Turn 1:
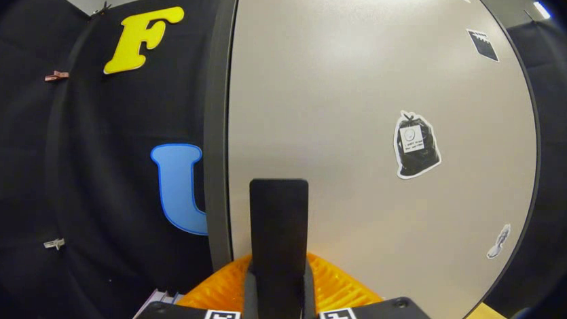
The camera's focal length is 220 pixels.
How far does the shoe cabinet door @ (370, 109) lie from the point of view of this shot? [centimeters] 16.0 cm
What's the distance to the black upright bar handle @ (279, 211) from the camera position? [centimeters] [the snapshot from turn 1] 11.2 cm
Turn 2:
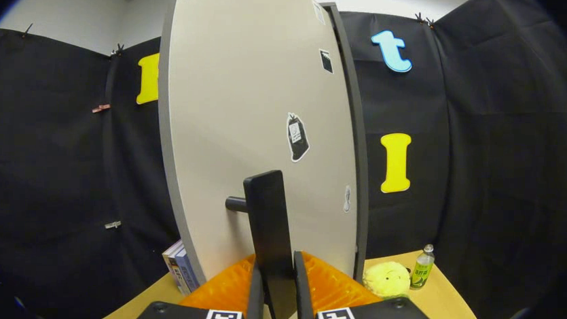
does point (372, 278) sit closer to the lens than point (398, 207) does yes
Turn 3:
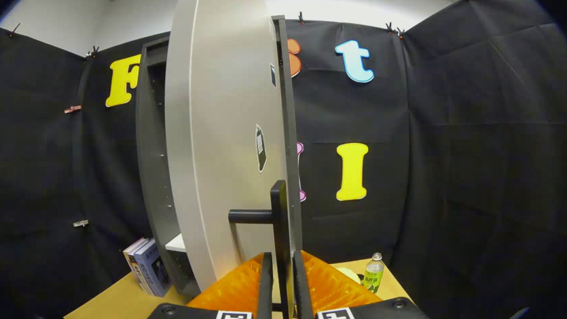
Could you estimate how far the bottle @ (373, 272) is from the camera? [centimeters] 59.3 cm
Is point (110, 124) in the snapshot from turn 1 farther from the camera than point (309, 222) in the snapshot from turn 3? no
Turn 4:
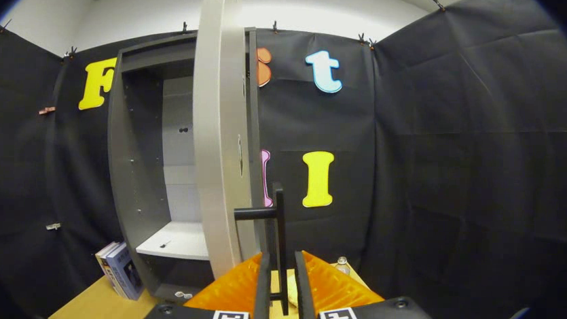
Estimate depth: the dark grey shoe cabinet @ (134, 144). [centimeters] 53.3 cm
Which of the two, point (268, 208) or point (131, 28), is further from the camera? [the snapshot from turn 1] point (131, 28)
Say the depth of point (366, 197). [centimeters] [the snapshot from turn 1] 16.1 cm
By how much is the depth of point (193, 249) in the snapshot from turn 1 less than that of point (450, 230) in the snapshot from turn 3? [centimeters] 16.9 cm
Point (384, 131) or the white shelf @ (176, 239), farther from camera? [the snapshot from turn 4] point (384, 131)
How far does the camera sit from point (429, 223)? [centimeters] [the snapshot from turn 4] 77.2 cm
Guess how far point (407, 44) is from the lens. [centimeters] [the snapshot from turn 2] 82.0 cm
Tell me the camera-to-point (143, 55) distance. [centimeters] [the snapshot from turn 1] 56.4 cm
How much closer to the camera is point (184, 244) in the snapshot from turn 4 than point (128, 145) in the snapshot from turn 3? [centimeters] 32.9 cm
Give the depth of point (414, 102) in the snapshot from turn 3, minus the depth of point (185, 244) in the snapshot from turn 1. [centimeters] 37.5 cm
